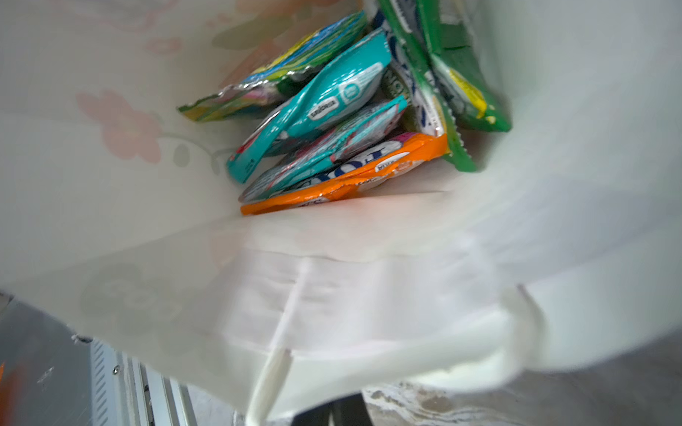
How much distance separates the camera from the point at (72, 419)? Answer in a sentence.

The point at (72, 419) has a depth from the camera of 308mm.

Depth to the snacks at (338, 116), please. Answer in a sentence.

The distance between the lens and the snacks at (338, 116) is 146mm.

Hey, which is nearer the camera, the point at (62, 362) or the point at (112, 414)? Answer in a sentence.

Of the point at (62, 362) and the point at (112, 414), the one in front from the camera's view is the point at (112, 414).

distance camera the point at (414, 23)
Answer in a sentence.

The camera sees the point at (414, 23) at a depth of 124mm.

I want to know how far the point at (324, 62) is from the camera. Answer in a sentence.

The distance between the camera and the point at (324, 62) comes out to 140mm.

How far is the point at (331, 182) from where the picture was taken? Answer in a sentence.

The point at (331, 182) appears at a camera distance of 145mm.

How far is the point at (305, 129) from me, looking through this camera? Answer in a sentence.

Looking through the camera, the point at (305, 129) is about 147mm away.

